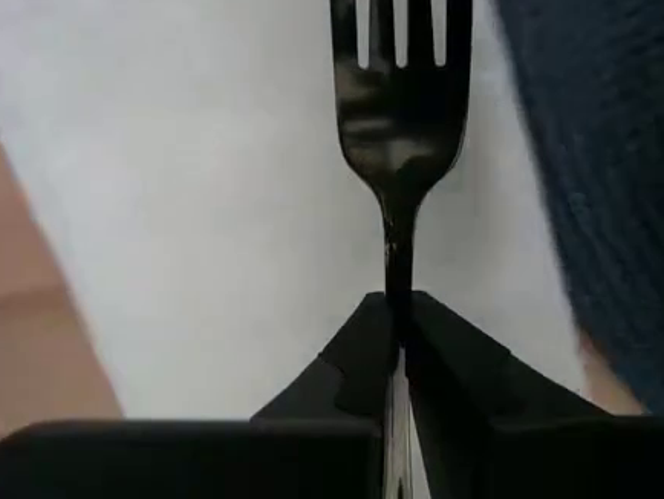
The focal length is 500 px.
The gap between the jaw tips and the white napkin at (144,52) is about 93 millimeters.
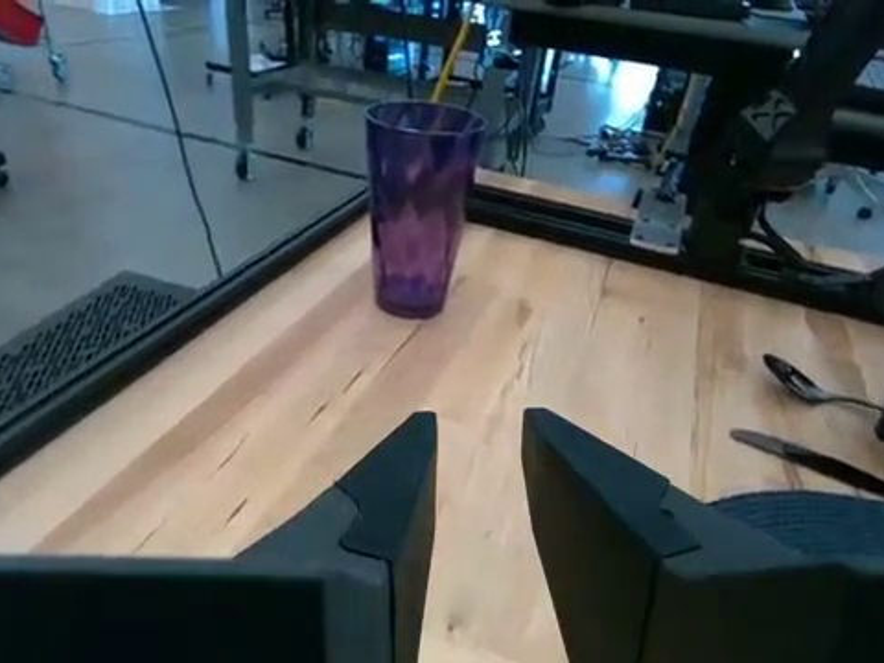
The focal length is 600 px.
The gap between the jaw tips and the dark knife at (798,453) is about 389 millimeters.
